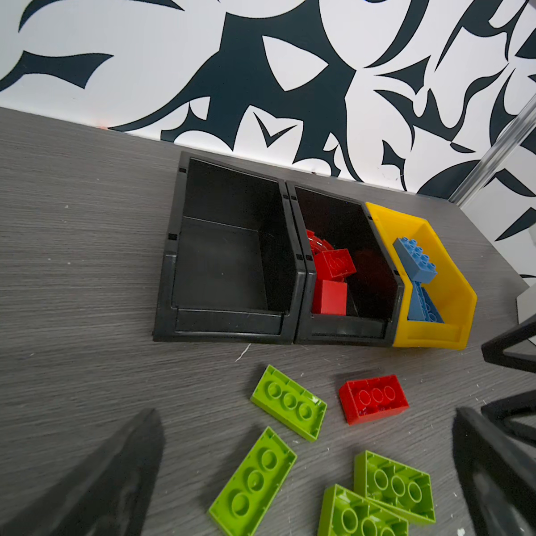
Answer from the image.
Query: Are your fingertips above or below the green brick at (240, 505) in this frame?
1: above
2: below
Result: 1
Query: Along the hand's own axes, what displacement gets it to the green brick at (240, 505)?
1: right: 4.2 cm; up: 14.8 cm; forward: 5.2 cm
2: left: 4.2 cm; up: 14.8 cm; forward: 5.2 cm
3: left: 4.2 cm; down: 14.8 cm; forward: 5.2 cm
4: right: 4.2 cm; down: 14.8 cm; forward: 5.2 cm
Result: 3
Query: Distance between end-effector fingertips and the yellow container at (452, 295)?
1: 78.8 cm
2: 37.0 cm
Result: 2
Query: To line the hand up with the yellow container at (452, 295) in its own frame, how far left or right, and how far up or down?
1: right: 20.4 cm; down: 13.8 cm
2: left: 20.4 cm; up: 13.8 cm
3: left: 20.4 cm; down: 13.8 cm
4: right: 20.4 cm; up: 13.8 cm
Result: 1
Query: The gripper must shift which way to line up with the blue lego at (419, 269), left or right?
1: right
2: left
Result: 1
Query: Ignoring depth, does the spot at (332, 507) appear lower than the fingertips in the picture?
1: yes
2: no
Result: 1
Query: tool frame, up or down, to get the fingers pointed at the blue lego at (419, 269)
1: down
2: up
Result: 1
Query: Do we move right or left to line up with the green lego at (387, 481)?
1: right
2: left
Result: 1
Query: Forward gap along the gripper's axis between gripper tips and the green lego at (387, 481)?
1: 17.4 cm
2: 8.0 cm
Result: 2
